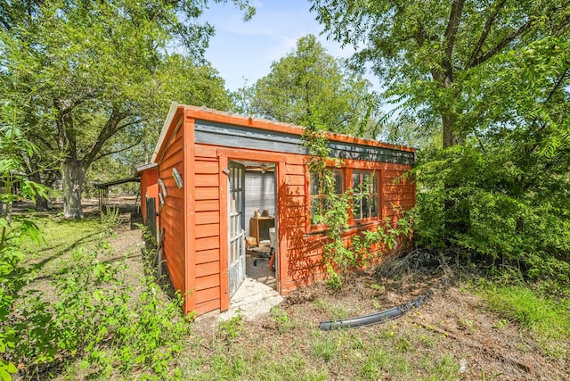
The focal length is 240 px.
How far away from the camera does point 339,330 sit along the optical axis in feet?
9.59

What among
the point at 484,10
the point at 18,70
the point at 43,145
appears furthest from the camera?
the point at 43,145

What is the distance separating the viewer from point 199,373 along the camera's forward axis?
88.7 inches

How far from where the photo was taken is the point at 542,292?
12.2 feet

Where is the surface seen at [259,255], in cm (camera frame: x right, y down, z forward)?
(-63, 161, 584)

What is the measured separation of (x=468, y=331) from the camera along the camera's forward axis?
9.57ft

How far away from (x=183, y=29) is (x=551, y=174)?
13.1m

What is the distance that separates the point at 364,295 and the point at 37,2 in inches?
614

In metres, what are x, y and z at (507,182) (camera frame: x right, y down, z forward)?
(4.36, -0.16, 4.64)

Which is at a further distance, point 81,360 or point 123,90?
point 123,90

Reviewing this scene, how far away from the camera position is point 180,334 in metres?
2.69

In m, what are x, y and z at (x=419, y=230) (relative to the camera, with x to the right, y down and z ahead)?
(3.14, 0.94, 5.54)

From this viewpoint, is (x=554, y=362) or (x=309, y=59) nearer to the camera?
(x=554, y=362)

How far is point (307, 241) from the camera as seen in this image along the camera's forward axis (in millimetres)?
4145

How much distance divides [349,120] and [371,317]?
1419 cm

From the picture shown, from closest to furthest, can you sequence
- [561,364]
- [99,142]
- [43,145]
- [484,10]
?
[561,364]
[484,10]
[99,142]
[43,145]

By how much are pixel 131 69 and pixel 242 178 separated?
600 centimetres

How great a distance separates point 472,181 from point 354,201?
7.97 feet

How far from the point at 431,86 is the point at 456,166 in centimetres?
155

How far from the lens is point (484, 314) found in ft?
10.7

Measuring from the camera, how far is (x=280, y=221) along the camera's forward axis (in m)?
3.83

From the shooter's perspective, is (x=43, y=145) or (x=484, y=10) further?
(x=43, y=145)

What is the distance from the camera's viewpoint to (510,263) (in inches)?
181
